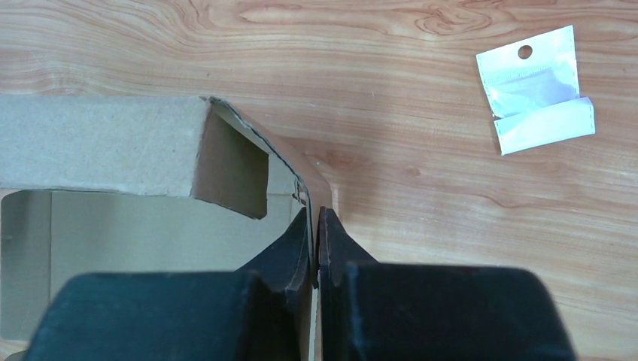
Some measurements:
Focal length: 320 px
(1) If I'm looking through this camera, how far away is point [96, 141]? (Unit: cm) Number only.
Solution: 10.3
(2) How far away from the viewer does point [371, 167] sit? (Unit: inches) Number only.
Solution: 8.5
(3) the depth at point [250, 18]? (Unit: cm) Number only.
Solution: 23.3
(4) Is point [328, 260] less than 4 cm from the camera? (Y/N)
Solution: N
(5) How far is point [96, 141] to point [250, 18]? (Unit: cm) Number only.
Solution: 16.8
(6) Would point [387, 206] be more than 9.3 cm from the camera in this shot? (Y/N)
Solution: Y
